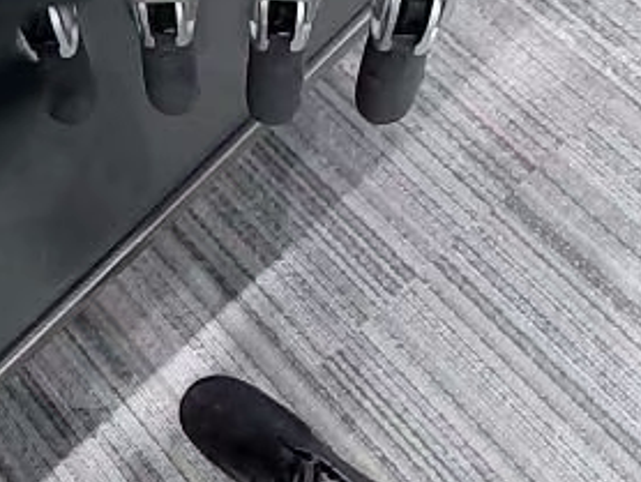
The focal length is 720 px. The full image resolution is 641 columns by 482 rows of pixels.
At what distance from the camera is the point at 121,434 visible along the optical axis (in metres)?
0.587

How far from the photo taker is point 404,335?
59.0 centimetres

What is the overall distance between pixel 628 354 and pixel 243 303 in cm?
29.6

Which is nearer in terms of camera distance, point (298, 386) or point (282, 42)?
point (282, 42)

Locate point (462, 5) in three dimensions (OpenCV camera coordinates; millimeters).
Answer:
(117, -200, 652)

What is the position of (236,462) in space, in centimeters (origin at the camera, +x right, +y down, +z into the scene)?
(-6.6, 17.2, 55.4)

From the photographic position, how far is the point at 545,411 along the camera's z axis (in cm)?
57.3

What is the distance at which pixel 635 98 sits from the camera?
2.034 ft

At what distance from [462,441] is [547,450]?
61 mm

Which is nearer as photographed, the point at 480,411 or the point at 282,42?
the point at 282,42

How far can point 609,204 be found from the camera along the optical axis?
603mm

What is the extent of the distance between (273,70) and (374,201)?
43.8cm

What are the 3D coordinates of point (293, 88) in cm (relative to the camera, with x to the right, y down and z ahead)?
(-0.8, -4.1, 19.6)

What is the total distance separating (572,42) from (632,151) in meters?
0.101

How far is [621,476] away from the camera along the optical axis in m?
0.563

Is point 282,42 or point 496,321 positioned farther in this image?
point 496,321

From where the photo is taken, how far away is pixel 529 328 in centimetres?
58.6

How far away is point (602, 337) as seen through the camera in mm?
583

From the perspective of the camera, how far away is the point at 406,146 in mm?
626

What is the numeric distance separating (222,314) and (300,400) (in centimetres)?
9.7

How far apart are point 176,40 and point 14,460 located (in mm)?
541
